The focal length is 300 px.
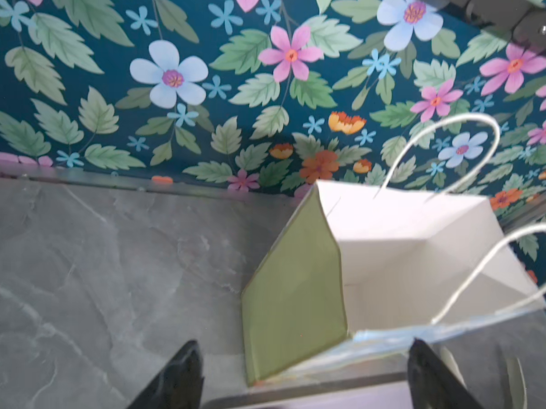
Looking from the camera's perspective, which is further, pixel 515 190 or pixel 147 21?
pixel 515 190

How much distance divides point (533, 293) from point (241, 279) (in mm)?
353

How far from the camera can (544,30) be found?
299 mm

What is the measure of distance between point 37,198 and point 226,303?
0.282 m

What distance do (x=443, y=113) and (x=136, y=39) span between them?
0.437m

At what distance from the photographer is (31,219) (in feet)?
1.409

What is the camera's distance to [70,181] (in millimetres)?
481

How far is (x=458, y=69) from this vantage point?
39.0 centimetres

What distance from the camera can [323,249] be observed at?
0.229m

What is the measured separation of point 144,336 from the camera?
0.399 m

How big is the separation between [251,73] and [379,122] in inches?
8.44

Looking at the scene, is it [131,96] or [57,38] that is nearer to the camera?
[57,38]

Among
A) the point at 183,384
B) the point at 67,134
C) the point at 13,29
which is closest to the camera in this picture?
the point at 183,384

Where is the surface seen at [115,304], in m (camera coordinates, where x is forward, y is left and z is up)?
(0.408, 0.190, -0.114)

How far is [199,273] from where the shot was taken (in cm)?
45.5

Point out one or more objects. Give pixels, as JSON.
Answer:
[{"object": "paper bag", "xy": [408, 248]}]

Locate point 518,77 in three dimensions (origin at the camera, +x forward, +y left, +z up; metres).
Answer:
(0.402, -0.365, 0.177)

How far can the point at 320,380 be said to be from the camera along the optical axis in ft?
1.401
